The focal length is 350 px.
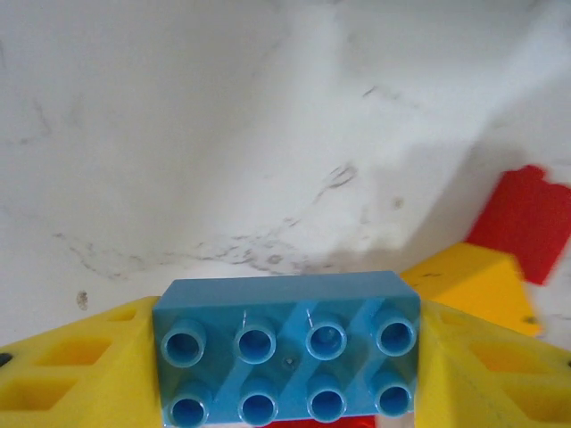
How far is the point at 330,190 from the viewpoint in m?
0.14

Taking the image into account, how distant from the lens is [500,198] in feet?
0.47

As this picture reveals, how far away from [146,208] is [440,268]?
4.67 inches

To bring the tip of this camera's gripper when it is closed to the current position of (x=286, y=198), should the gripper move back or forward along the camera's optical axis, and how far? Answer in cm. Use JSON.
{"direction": "forward", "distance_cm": 4.9}

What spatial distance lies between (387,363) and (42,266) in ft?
0.43

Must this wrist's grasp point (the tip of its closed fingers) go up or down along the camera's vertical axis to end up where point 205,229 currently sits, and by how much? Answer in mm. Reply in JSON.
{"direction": "up", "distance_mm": 23}

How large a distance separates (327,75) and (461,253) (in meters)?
0.09

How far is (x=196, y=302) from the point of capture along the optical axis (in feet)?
0.26

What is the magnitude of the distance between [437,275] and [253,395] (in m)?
0.09

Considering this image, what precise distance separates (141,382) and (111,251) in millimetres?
78

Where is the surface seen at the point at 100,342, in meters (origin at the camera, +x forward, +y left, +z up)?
(0.070, 0.037, -0.026)

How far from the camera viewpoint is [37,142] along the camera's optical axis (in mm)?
133

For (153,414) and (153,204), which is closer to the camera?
(153,414)

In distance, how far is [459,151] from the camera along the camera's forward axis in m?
0.15

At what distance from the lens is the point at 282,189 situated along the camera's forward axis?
0.14 meters

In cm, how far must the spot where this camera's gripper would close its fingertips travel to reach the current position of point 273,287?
1.4

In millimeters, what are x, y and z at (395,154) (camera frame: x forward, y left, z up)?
(147, -47, 24)

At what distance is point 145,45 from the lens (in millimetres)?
134

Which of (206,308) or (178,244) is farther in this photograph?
(178,244)

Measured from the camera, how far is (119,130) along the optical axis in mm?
136

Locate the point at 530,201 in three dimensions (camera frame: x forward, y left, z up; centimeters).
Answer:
(13.7, -9.8, 0.5)

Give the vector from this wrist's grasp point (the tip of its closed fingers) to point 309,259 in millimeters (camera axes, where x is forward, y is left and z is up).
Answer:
(51, -9, 10)

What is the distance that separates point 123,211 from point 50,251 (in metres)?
0.03

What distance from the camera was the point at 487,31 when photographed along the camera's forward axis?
0.15m
